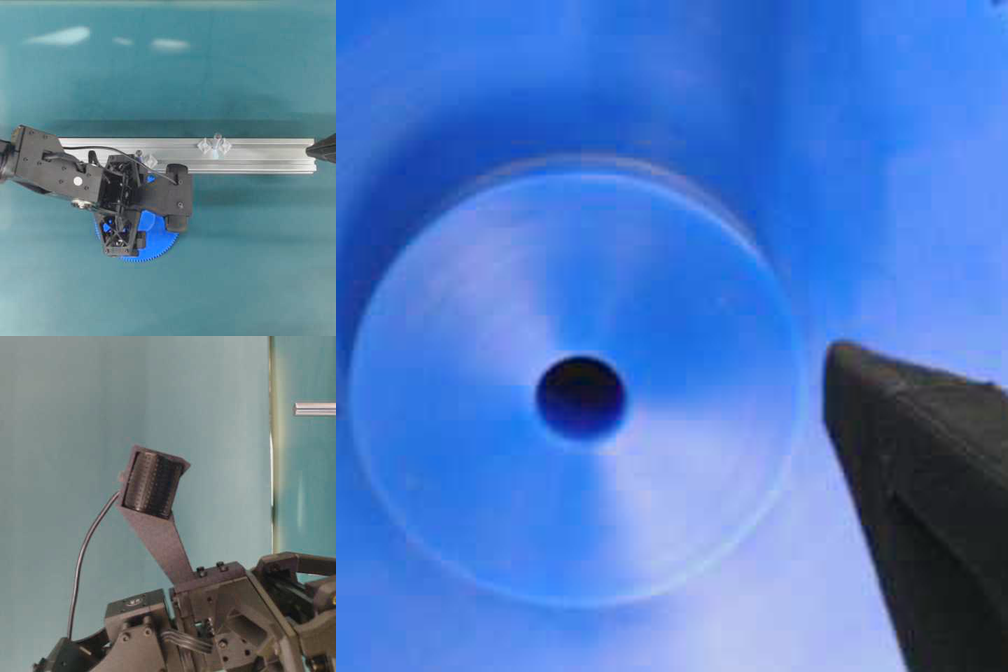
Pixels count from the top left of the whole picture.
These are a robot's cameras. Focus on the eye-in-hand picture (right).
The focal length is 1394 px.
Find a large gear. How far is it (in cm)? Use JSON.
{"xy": [573, 230], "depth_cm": 18.4}
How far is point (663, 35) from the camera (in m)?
0.19
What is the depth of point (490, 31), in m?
0.19
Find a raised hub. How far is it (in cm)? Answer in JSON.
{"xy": [573, 382], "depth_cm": 19.8}
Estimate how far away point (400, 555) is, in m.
0.20
